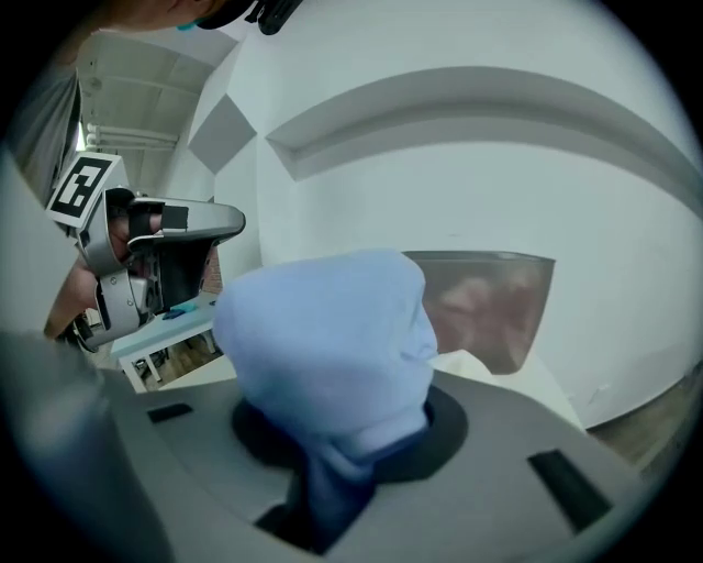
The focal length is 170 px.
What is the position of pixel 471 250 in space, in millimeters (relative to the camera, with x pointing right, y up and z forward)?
(349, 82, 415)

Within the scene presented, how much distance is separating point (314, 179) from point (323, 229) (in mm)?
203

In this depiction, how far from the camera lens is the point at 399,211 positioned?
484 mm

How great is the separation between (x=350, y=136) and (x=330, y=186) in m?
0.199

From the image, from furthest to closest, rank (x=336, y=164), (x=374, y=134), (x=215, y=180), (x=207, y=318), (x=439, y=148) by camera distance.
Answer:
(x=207, y=318), (x=215, y=180), (x=336, y=164), (x=374, y=134), (x=439, y=148)

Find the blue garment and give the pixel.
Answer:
(331, 353)

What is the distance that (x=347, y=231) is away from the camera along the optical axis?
57.1 centimetres

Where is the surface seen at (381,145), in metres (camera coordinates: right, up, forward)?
(0.101, 0.437, 0.456)

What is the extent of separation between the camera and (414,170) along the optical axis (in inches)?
17.15

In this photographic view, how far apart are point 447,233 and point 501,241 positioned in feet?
0.533

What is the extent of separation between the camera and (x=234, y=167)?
1.707ft

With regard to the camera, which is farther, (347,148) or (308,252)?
(308,252)

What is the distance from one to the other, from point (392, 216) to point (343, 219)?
17.6 centimetres

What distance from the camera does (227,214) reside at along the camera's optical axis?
4.92 inches

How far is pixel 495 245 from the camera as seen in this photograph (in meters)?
0.381

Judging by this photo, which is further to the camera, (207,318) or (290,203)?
(207,318)

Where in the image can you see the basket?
[489,302]

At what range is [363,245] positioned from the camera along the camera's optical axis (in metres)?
0.557

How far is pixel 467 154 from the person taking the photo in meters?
0.357
